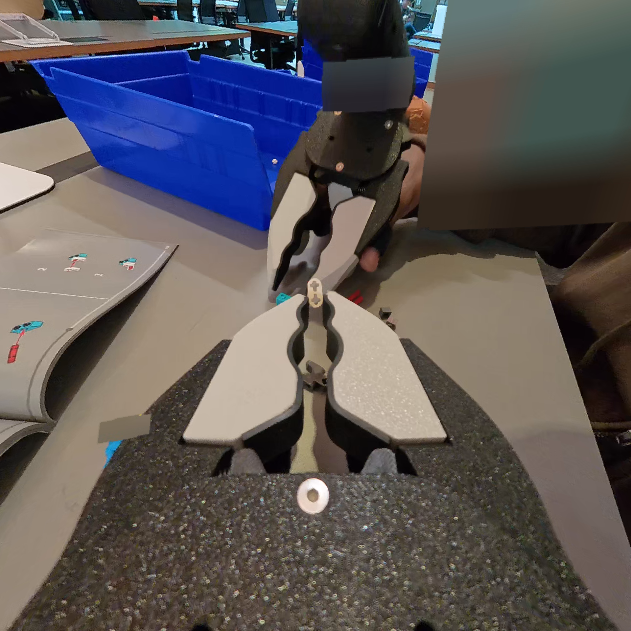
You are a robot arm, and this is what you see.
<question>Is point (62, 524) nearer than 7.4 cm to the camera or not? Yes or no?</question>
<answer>no</answer>
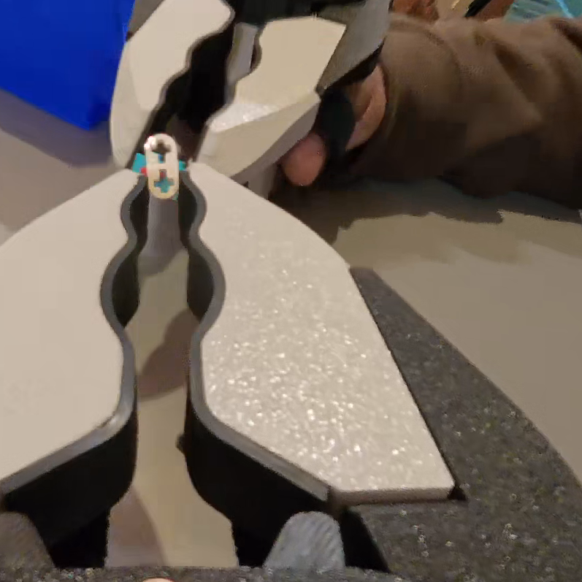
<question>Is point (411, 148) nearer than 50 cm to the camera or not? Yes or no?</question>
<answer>yes</answer>
